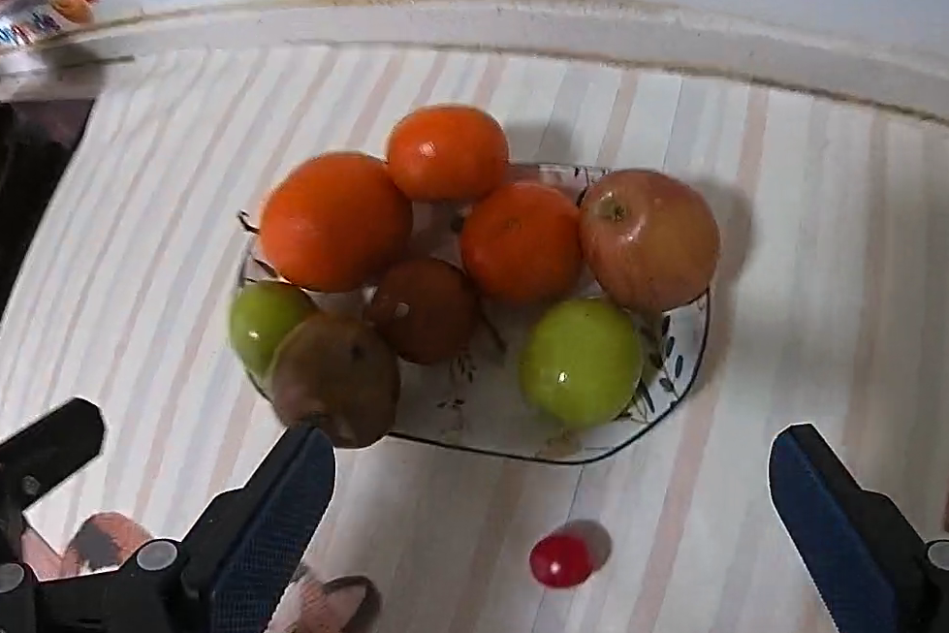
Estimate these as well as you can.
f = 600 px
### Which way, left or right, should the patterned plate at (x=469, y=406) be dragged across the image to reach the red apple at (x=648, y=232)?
right

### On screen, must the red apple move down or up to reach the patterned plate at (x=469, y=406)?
down

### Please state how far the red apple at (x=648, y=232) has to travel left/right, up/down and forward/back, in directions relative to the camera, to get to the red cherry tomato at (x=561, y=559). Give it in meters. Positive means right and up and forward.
(-0.035, -0.150, +0.008)

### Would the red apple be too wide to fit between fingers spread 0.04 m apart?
Yep

